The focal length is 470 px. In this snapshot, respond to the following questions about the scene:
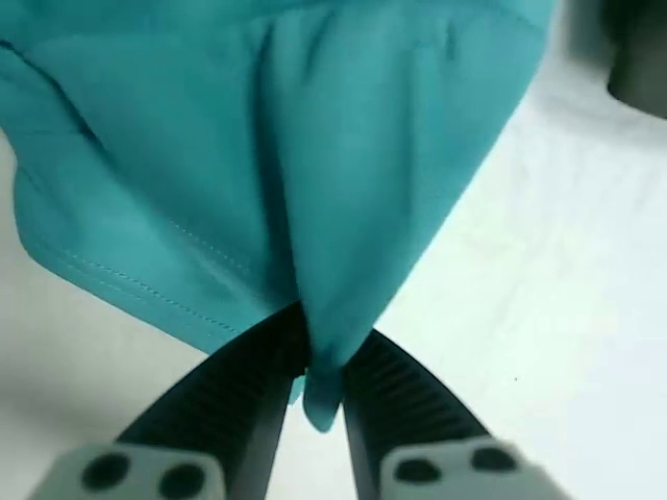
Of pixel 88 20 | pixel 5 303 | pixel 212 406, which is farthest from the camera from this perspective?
pixel 5 303

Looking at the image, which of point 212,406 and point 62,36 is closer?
point 212,406

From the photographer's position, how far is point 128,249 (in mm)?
161

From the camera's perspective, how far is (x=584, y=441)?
19.5 cm

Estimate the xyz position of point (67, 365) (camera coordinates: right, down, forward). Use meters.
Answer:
(-0.110, 0.045, 0.186)

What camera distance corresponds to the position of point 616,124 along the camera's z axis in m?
0.148

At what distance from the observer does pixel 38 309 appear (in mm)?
177

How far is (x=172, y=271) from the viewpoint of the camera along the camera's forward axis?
0.165m

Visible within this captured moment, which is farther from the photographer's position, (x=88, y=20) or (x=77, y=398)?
(x=77, y=398)

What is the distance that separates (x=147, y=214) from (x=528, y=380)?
0.506 ft

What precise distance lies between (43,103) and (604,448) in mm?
244

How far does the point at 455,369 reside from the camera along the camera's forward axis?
0.183m

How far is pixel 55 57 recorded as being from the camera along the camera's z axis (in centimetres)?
13.8

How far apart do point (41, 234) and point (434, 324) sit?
0.142 metres

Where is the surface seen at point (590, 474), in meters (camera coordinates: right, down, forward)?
(0.105, 0.096, 0.201)

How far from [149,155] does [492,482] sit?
0.425ft

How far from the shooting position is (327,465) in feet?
0.665

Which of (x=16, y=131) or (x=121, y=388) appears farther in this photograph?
(x=121, y=388)

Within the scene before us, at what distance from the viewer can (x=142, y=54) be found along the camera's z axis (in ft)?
0.457

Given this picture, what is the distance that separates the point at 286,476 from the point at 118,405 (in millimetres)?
77

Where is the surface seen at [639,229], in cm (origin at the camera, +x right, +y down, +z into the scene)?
(10.0, -0.7, 16.1)

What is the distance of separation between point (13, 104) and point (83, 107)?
0.077 feet

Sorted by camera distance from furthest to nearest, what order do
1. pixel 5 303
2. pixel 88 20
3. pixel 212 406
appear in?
pixel 5 303, pixel 88 20, pixel 212 406
